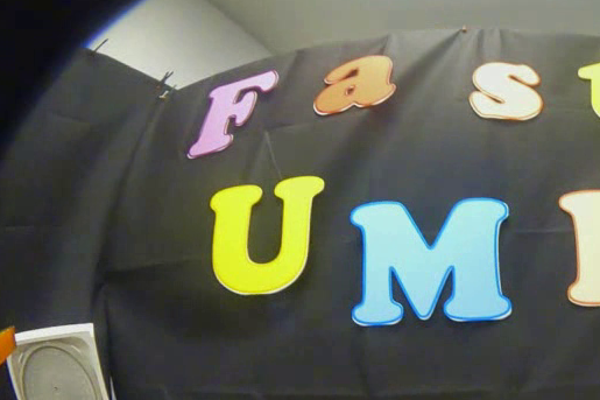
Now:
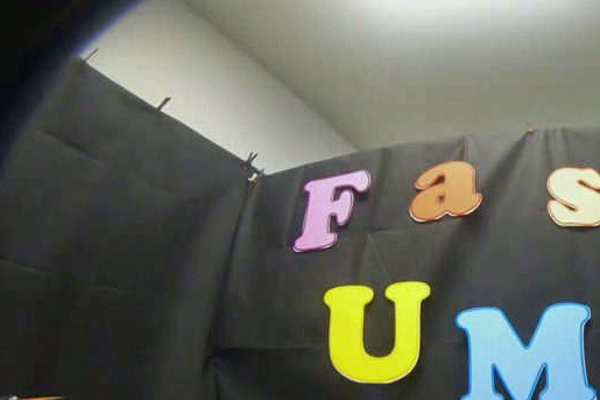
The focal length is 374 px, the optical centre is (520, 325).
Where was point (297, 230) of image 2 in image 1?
[194, 136]
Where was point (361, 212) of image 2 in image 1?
[263, 112]
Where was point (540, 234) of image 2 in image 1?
[457, 127]
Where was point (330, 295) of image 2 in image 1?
[217, 198]
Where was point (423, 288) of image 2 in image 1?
[317, 183]
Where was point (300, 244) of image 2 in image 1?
[194, 150]
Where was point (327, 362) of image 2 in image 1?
[210, 273]
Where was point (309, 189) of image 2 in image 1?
[213, 95]
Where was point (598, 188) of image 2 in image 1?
[531, 84]
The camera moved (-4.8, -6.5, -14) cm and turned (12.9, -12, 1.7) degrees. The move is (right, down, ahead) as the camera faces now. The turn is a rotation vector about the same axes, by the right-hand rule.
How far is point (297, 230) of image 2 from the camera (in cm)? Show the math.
Same point in image 1: (194, 136)
Lens distortion: too large to triangulate
Depth by eye ≈ 106.0 cm
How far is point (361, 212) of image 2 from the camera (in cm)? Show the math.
Same point in image 1: (263, 112)
Lens distortion: too large to triangulate
Depth by eye ≈ 107.3 cm
